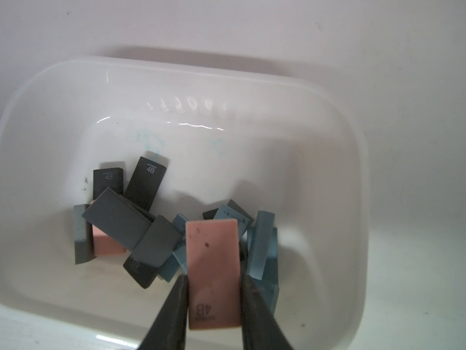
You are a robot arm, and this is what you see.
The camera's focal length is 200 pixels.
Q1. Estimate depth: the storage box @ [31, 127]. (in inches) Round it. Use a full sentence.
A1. The range from the camera to the storage box @ [31, 127] is 6 in.

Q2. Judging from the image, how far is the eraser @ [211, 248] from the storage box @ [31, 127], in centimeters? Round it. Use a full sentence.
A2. The Euclidean distance from the eraser @ [211, 248] to the storage box @ [31, 127] measures 17 cm.

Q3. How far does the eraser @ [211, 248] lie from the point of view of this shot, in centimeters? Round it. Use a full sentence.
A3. The eraser @ [211, 248] has a depth from the camera of 9 cm.

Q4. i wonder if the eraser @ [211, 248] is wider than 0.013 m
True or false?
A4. True

